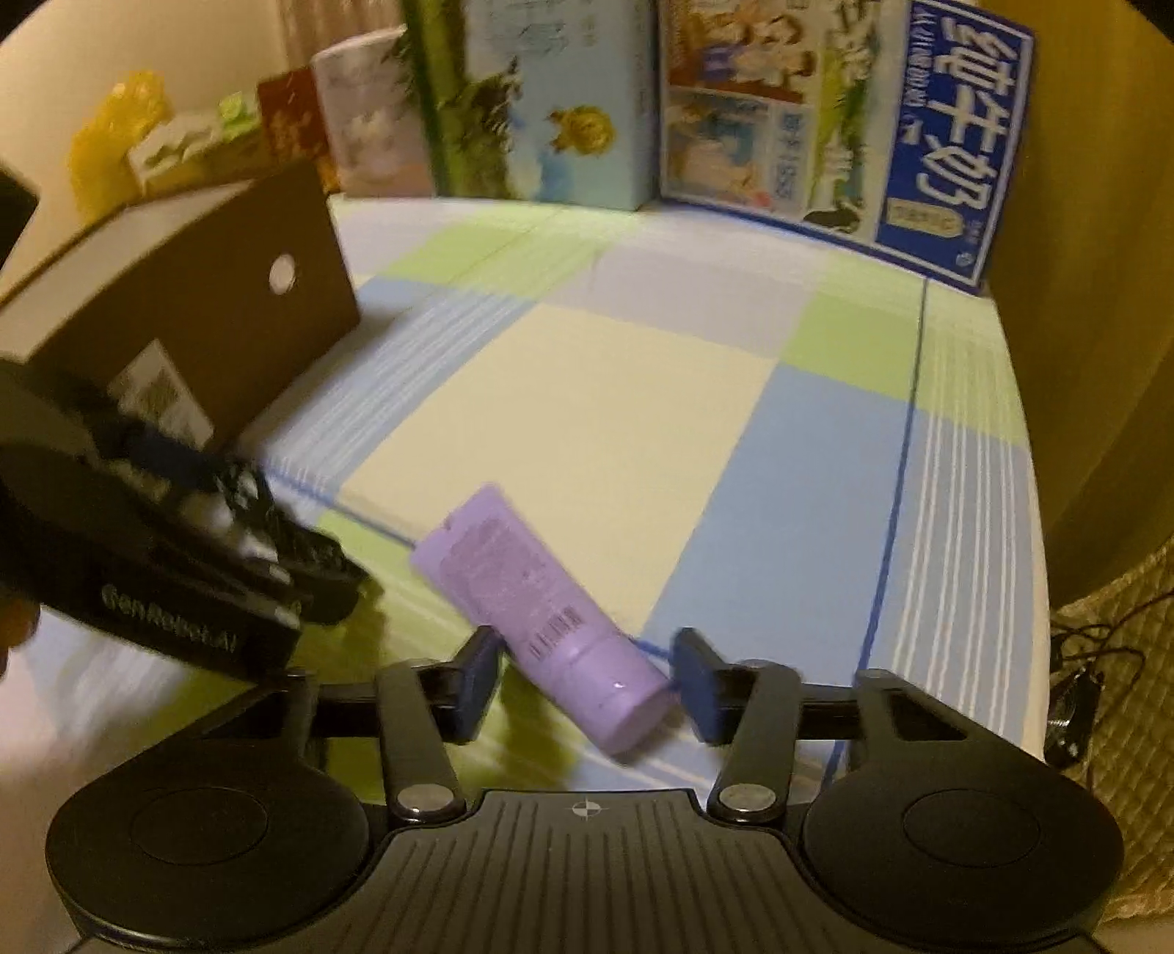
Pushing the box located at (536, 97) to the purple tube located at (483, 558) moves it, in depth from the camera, closer
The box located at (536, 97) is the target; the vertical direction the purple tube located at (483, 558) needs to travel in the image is up.
